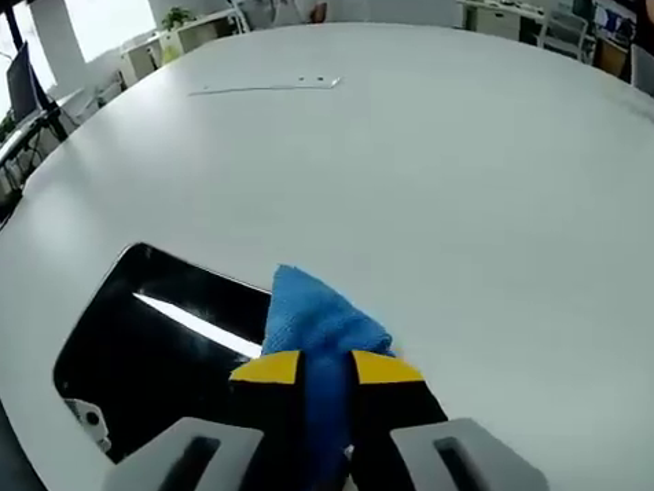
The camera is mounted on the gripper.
What's the distance from my viewpoint to the surface at (132, 74), in cm? 330.8
What's the distance from my viewpoint to the surface at (235, 87), in cm? 43.0
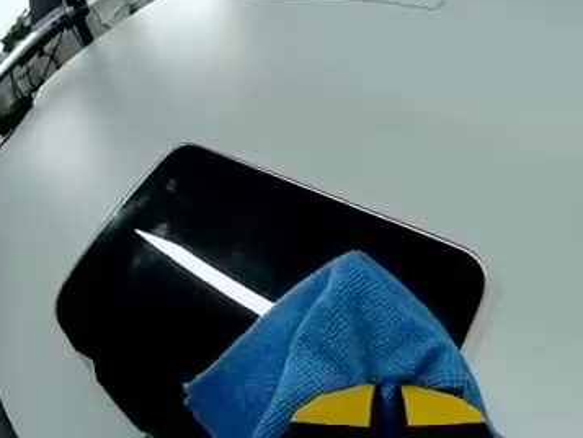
What's the distance from my viewpoint to the blue cleaning cloth at (325, 352), in cm? 10.8
What's the distance from my viewpoint to the white table at (511, 115), in cm? 20.3
